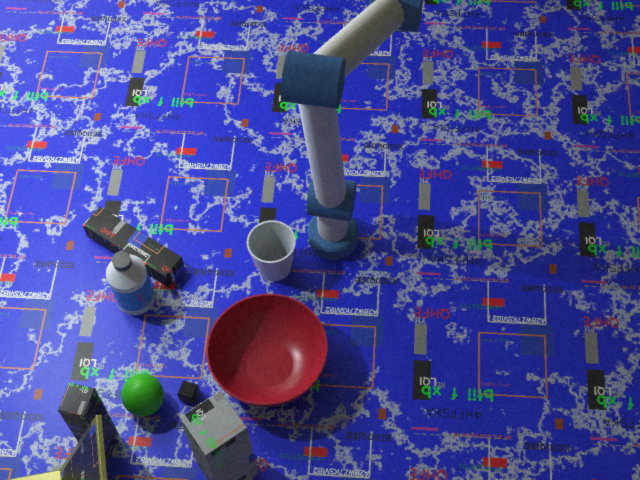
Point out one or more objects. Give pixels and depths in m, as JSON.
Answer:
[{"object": "box", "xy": [135, 244], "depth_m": 1.854}]

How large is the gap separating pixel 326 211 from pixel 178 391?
0.369 metres

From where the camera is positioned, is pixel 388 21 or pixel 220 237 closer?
pixel 388 21

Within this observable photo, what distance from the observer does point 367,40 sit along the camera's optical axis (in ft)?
4.730

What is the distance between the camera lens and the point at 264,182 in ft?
6.423

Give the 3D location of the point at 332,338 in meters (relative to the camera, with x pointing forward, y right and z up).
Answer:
(1.801, 0.020, -0.161)

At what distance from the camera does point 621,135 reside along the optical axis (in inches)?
78.26

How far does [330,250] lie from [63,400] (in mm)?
521

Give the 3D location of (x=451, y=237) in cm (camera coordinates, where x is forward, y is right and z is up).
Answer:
(189.1, 22.6, 0.4)

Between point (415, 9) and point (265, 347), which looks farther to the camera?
point (265, 347)

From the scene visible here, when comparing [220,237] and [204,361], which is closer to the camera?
[204,361]

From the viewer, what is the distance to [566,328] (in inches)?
70.80

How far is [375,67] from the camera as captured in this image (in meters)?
2.082

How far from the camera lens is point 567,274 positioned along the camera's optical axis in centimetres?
184.8

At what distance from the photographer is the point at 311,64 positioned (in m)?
1.358

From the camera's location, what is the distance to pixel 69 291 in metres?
1.858

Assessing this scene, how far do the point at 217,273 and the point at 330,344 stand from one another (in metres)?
0.234

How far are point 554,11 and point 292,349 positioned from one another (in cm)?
87.3
